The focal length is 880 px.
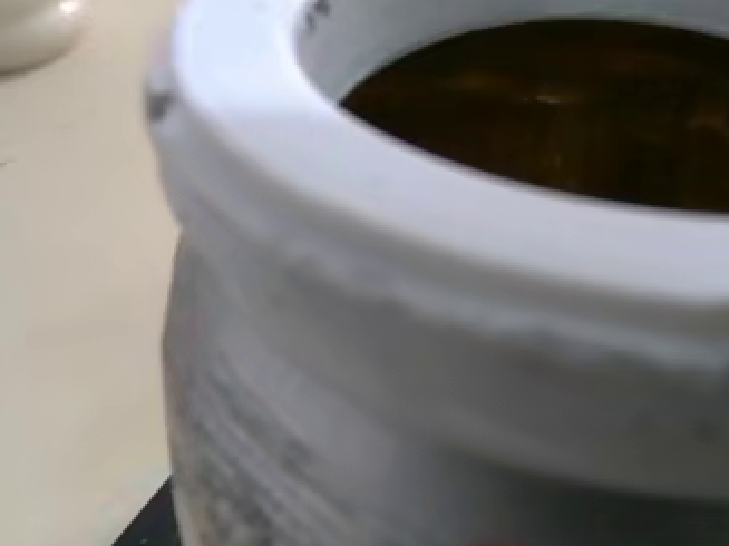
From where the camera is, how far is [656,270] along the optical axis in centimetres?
4.9

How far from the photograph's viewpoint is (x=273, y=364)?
58mm

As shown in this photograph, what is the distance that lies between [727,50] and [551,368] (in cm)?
3.3

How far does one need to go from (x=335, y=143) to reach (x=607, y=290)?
0.065 feet

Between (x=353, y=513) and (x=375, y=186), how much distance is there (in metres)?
0.02

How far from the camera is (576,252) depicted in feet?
0.16

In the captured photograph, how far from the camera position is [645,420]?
0.162 feet

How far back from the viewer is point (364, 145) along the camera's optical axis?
5.6cm

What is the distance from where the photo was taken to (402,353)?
5.1cm

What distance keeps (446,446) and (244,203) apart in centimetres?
2.0

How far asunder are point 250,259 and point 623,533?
0.093 ft

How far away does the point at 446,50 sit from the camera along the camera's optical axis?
6.8cm

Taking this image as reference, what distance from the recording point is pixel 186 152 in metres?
0.06

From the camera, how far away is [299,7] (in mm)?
64

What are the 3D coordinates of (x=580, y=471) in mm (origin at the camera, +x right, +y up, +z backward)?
(13, -12, -52)

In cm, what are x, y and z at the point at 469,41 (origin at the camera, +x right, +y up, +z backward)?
(0.8, 1.8, -6.8)

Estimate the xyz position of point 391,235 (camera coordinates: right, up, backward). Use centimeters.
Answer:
(0.2, 0.2, -5.1)
